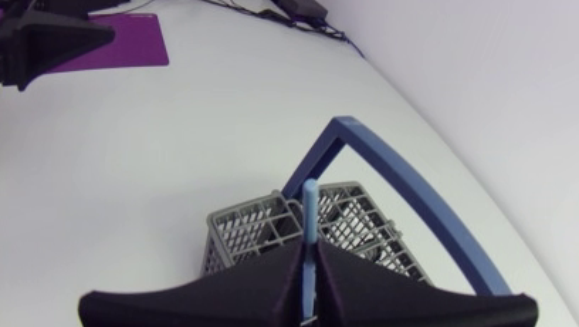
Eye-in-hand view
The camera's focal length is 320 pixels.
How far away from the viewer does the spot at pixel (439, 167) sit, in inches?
Approx. 23.7 inches
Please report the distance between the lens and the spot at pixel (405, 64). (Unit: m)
Approx. 0.774 meters
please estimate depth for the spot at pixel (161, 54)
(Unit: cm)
Approx. 55.1 centimeters
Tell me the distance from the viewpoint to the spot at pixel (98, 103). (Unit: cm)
Approx. 41.7 centimeters
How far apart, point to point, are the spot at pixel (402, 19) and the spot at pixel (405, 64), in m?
Approx. 0.125 meters
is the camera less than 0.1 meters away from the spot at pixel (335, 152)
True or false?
False
